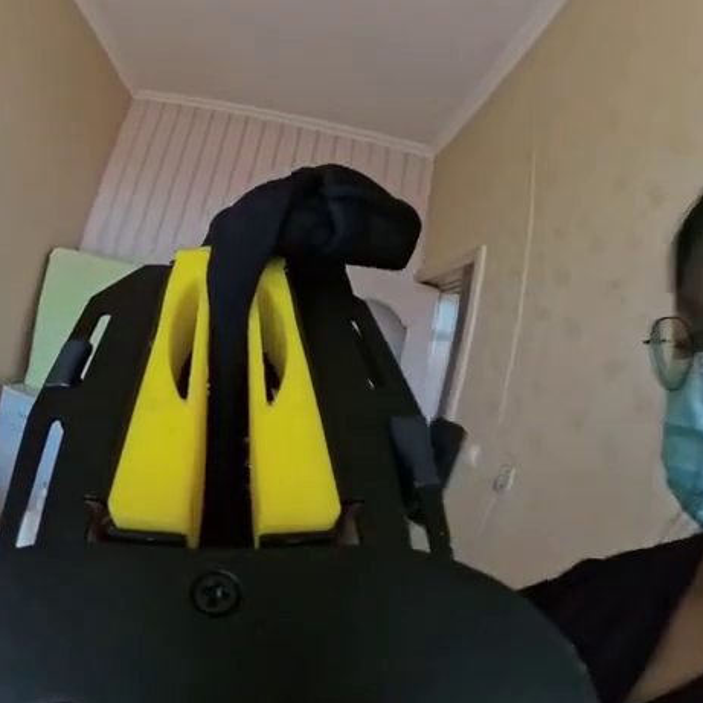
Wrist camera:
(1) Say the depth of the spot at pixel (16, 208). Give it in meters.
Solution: Around 2.02 meters
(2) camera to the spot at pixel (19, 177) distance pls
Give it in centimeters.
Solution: Around 194 centimeters
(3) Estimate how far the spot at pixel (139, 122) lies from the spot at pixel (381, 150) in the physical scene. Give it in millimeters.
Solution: Around 2109 millimeters
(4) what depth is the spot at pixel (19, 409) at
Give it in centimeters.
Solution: Around 246 centimeters
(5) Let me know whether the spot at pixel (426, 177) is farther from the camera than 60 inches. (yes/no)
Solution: Yes
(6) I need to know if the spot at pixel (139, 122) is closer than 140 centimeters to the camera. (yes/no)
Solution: No
